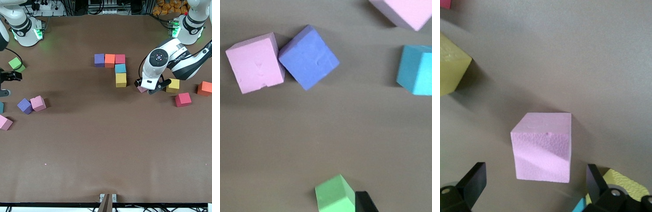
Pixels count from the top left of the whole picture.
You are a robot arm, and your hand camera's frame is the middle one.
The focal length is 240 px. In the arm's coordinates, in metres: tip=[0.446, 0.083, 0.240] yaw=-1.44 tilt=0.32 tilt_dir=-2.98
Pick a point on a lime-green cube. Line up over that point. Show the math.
Lime-green cube: pixel (335, 201)
Spot straight below the gripper: (291, 81)
Offset right in the picture ≈ 0.073 m
Offset up in the picture ≈ -0.209 m
Picture right, in the arm's axes = (cos(yaw), sin(yaw)) = (cos(-1.44), sin(-1.44)) = (0.130, -0.991)
Picture up, in the arm's axes = (-sin(yaw), cos(yaw)) = (0.991, 0.130)
Move = offset right × picture right + offset up × picture up = 0.073 × (0.130, -0.991) + (-0.209) × (0.991, 0.130) = (-0.198, -0.100) m
Target = tip + move = (0.446, 0.083) + (-0.198, -0.100) = (0.248, -0.017) m
Distance to move = √((-0.198)² + (-0.100)²) = 0.222 m
Lined up to begin with (within 0.02 m)? 0.222 ≥ 0.02, so no
